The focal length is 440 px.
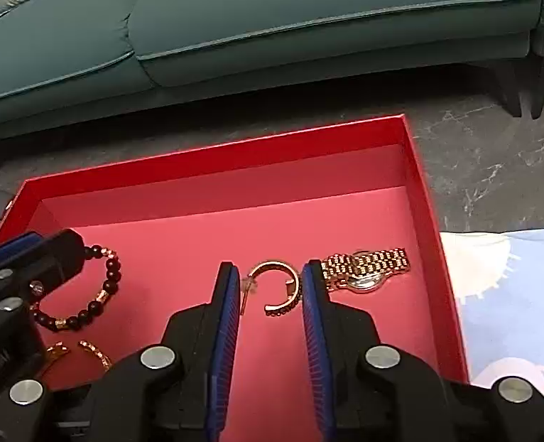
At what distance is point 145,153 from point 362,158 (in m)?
0.883

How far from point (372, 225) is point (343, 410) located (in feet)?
0.526

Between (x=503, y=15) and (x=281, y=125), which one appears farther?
(x=281, y=125)

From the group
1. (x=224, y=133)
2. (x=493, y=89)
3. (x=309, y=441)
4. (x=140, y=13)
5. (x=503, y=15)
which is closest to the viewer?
(x=309, y=441)

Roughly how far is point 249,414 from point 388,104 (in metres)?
0.830

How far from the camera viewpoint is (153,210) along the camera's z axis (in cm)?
26.4

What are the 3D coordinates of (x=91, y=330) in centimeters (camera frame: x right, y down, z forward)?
(-10.0, 6.4, 22.6)

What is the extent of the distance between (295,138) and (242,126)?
79.2cm

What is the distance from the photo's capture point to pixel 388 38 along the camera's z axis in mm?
605

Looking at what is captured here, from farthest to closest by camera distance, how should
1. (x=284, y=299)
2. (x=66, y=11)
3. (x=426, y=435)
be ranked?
1. (x=66, y=11)
2. (x=284, y=299)
3. (x=426, y=435)

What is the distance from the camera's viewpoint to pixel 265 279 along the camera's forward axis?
0.223 meters

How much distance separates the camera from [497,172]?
0.696 m

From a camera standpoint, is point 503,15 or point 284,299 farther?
point 503,15

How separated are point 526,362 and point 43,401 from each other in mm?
172

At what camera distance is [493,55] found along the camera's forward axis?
644 millimetres

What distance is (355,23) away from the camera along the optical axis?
0.590 meters

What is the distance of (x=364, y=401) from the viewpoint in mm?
74

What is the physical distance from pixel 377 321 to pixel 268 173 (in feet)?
0.321

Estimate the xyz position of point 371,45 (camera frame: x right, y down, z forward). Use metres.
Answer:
(0.155, -0.266, 0.619)

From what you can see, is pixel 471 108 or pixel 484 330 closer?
pixel 484 330

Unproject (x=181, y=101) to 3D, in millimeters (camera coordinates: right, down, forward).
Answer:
(-176, -229, 810)

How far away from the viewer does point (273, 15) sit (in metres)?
0.605

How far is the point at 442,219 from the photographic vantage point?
0.674 m
